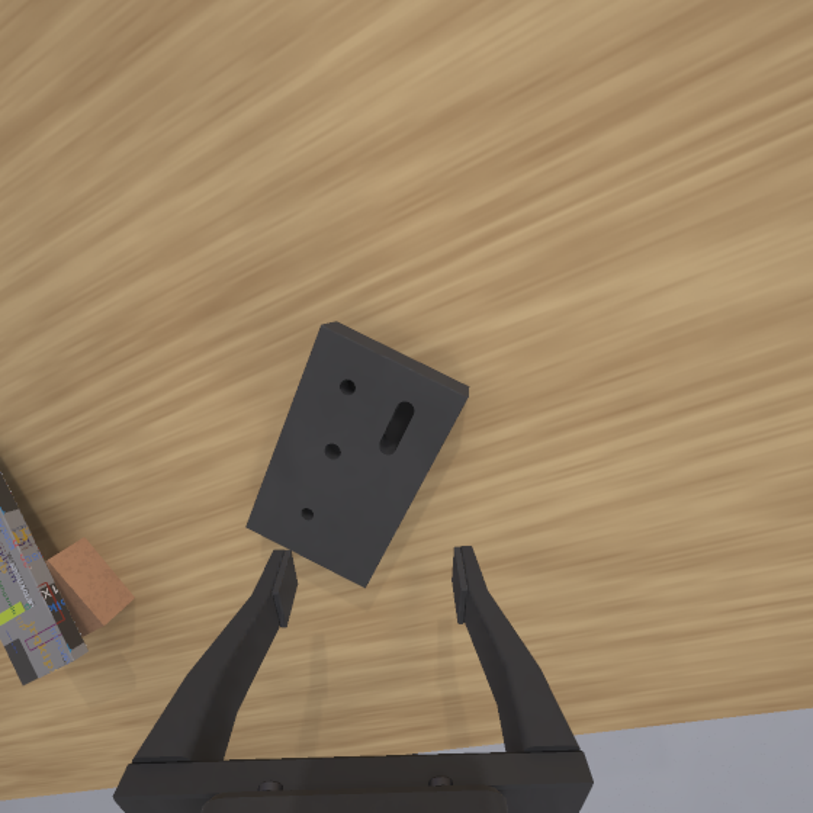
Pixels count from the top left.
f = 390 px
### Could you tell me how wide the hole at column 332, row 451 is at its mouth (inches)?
0.3 inches.

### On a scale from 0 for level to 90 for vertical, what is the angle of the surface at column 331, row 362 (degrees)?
0°.

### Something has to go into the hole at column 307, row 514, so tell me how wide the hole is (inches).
0.2 inches.

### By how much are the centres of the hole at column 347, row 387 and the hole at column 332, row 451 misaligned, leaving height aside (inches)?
1.1 inches.

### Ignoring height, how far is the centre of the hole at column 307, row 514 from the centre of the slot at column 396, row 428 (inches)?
2.3 inches.

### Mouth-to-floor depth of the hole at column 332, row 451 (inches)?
0.3 inches.

